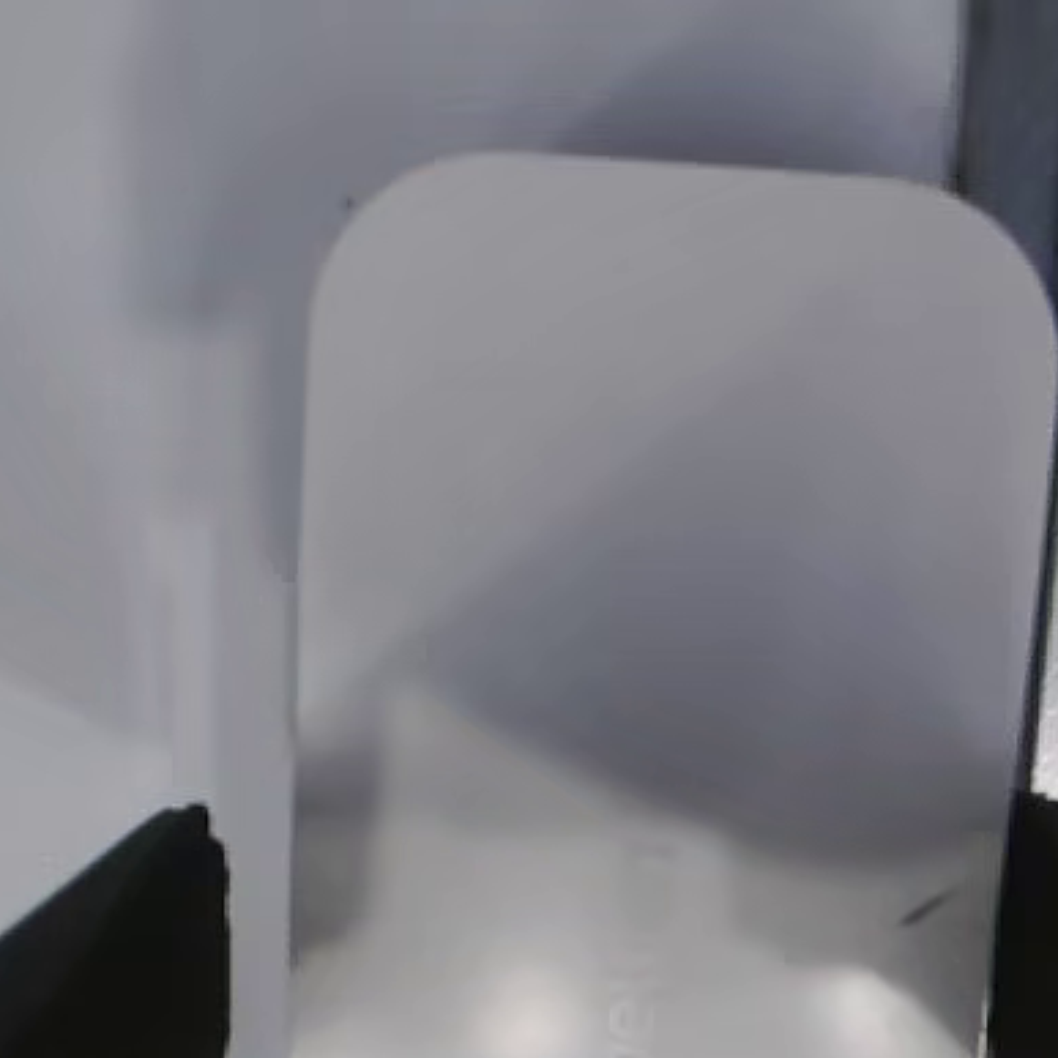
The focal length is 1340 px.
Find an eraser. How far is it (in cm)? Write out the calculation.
Location: (665, 712)
Endpoints: (298, 728), (1014, 757)
Span in pixels = sqrt((1014 - 298)**2 + (757 - 728)**2) = 717 px
Physical span ~ 6.1 cm
Depth = focal length * physical span / span in pixels = 1340 * 6.1 / 717 = 11.4 cm
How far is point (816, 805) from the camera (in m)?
0.114
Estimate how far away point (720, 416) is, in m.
0.113
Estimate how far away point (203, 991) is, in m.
0.112
